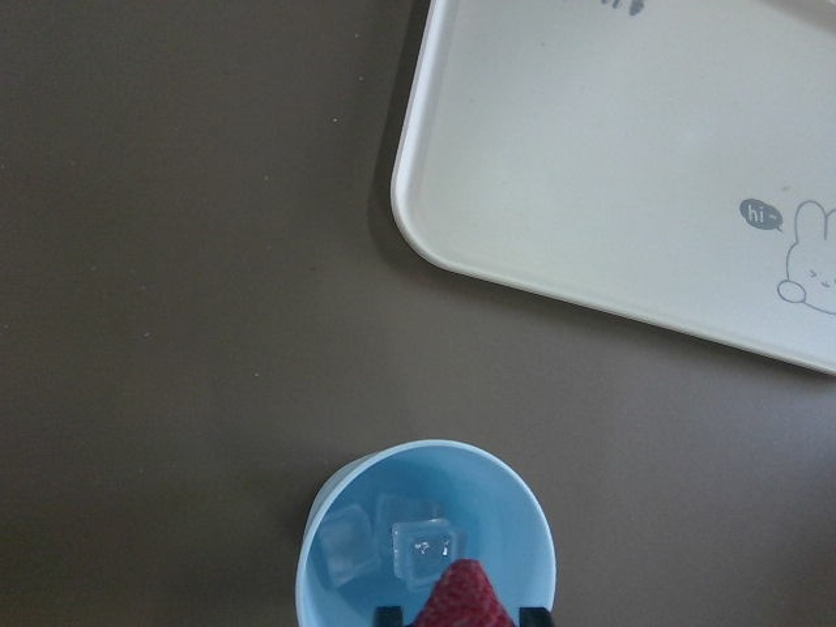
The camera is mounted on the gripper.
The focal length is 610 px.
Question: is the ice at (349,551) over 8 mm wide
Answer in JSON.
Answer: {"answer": true}

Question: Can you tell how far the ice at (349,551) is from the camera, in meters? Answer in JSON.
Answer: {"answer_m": 0.241}

